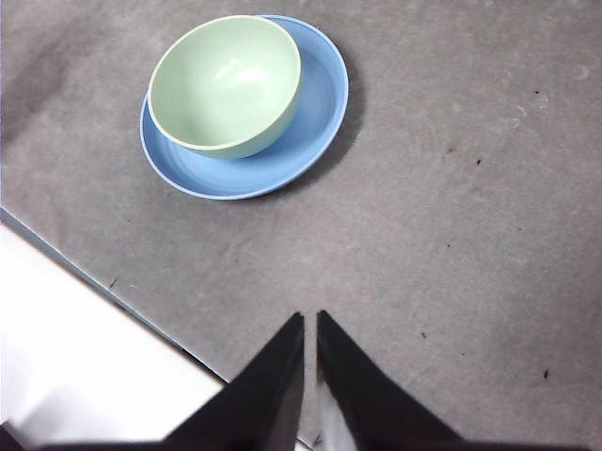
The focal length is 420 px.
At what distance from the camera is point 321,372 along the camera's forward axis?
10.7 centimetres

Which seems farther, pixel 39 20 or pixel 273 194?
pixel 39 20

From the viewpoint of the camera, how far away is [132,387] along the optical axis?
13.45 inches

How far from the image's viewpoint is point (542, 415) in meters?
0.280

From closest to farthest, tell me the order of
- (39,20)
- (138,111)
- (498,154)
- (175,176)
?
(498,154), (175,176), (138,111), (39,20)

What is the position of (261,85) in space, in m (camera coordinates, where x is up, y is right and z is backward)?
(0.134, -0.045, -0.411)

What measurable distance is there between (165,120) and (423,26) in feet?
0.849

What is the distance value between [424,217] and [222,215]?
176 mm

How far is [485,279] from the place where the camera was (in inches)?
12.48

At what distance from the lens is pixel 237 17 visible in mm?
378

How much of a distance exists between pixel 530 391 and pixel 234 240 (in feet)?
0.819

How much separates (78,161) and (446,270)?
374mm

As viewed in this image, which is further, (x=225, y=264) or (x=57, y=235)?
(x=57, y=235)

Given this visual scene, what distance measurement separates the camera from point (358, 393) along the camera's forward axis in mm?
79

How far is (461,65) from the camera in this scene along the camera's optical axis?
0.385 metres

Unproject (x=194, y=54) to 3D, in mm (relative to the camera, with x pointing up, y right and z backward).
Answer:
(159, -107, -398)

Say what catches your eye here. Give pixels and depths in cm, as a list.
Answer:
- plate (315, 123): 38.8 cm
- bowl (227, 84): 41.7 cm

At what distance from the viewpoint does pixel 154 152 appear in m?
0.397
